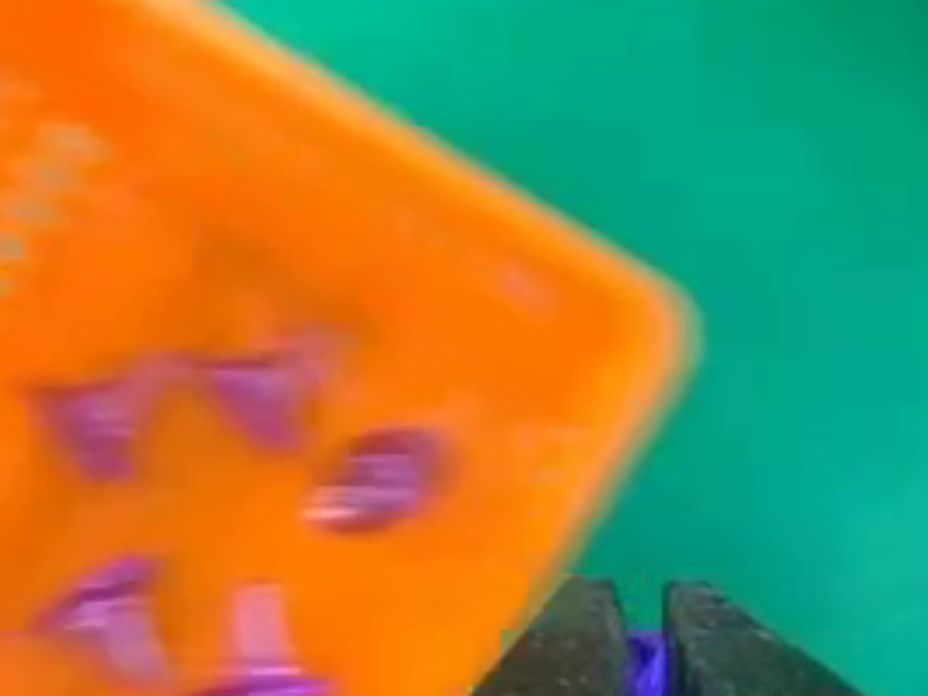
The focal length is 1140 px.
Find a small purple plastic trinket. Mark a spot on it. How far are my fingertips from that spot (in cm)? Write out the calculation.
Where the fingertips would meet: pixel (643, 628), depth ≈ 11.0 cm
Small purple plastic trinket: pixel (383, 477), depth ≈ 19.3 cm
Ahead = object depth - fingertip depth = 19.3 - 11.0 = 8.3 cm
Right of the fingertips ≈ -3.6 cm
Down from the fingertips ≈ -1.1 cm
Total distance = √(ahead² + right² + down²) = √(8.3² + (-3.6)² + (-1.1)²) = 9.1 cm
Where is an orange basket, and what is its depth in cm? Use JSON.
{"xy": [57, 194], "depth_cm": 18.9}
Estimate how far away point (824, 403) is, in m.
0.203
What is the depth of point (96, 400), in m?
0.193
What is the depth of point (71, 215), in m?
0.193
